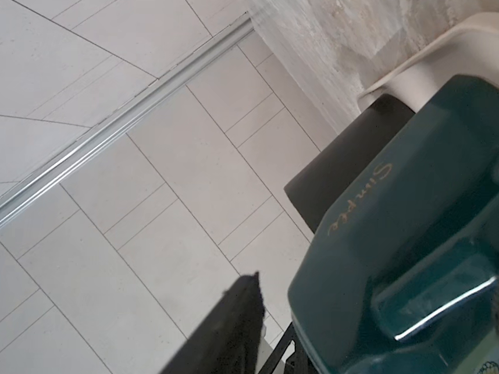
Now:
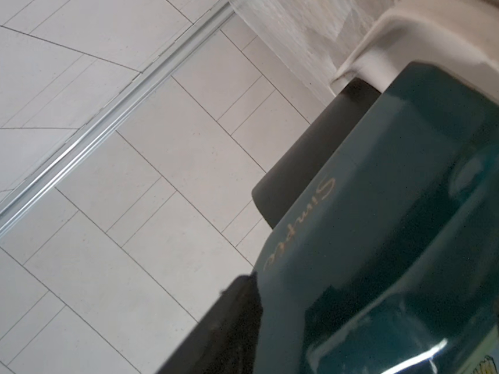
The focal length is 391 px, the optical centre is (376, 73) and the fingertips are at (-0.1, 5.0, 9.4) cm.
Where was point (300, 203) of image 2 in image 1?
[358, 184]
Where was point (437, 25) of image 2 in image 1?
out of view
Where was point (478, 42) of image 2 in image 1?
out of view
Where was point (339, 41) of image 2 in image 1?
[376, 58]
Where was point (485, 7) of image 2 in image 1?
out of view
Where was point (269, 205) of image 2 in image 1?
[300, 200]
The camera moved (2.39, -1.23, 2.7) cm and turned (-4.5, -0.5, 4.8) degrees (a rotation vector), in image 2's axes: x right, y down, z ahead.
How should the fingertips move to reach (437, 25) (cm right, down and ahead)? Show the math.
Match in image 1: out of view, so can't triangulate
Depth ~ 8.3 cm
Right of the camera = (x - centre x) * depth / focal length = (437 - 376) * 8.3 / 391 = 1.3 cm
Down from the camera = (y - centre y) * depth / focal length = (25 - 73) * 8.3 / 391 = -1.0 cm
Offset = (right, down, depth) - fingertips = (1.3, -1.0, 8.3) - (-0.1, 5.0, 9.4) = (1.4, -6.0, -1.1) cm
Would the fingertips close on that exact spot? no
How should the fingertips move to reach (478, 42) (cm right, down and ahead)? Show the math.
Match in image 1: out of view, so can't triangulate
Depth ~ 7.7 cm
Right of the camera = (x - centre x) * depth / focal length = (478 - 376) * 7.7 / 391 = 2.0 cm
Down from the camera = (y - centre y) * depth / focal length = (42 - 73) * 7.7 / 391 = -0.6 cm
Offset = (right, down, depth) - fingertips = (2.0, -0.6, 7.7) - (-0.1, 5.0, 9.4) = (2.1, -5.6, -1.7) cm
Would the fingertips close on that exact spot? no
